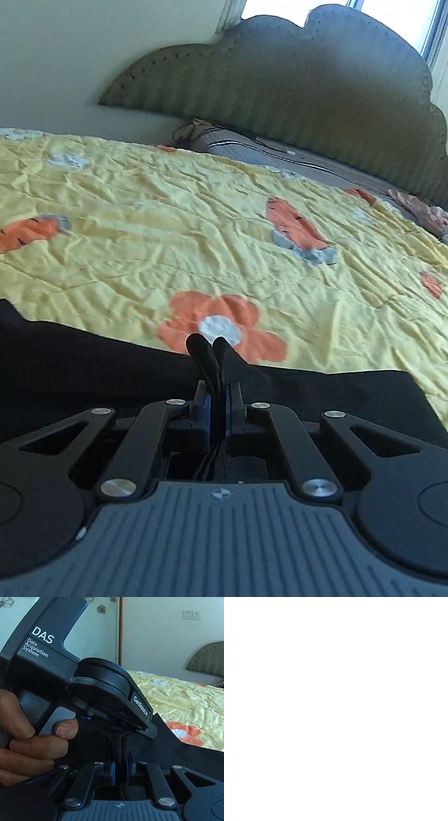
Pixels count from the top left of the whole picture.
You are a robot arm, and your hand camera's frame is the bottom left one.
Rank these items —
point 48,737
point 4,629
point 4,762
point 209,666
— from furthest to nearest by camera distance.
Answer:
1. point 209,666
2. point 4,629
3. point 48,737
4. point 4,762

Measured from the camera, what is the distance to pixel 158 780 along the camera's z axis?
6.8cm

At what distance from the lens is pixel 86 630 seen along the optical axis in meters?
1.225

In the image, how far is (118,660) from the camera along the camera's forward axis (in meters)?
1.704

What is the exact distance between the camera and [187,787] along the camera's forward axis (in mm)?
61

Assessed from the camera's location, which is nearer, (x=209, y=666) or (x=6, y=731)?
(x=6, y=731)

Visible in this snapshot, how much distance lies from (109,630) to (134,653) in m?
0.365

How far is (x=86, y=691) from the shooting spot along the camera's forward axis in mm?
98

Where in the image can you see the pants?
(206, 760)

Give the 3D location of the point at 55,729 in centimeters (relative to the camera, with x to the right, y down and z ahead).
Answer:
(-4.4, 1.6, 11.8)

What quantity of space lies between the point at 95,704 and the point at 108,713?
17mm

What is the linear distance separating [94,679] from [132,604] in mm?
1743

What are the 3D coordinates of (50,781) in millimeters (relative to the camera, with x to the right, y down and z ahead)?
(-33, 37, 73)

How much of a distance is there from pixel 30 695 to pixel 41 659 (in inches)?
1.32

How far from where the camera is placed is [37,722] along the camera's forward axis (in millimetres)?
108

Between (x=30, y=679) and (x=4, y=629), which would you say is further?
(x=4, y=629)

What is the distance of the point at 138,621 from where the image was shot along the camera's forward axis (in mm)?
1463

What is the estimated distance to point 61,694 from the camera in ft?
0.345
